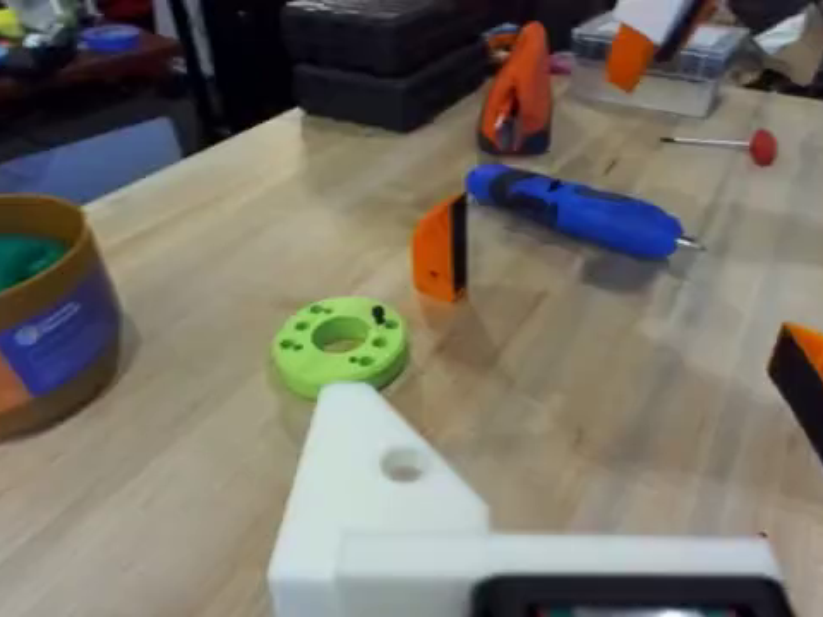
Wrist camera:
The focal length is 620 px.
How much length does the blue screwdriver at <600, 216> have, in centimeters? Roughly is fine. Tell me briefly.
A ruler laid along the blue screwdriver at <600, 216> would read about 22 centimeters.
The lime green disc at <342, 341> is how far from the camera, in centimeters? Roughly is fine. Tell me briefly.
In this image, the depth of the lime green disc at <342, 341> is roughly 44 centimeters.
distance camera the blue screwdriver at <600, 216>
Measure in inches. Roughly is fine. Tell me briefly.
From the viewpoint of this photo, the blue screwdriver at <600, 216> is 20 inches away.
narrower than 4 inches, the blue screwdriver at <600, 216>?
yes
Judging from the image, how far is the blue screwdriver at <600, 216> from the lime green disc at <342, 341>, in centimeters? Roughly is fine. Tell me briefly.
From the blue screwdriver at <600, 216> to the lime green disc at <342, 341> it is 23 centimeters.
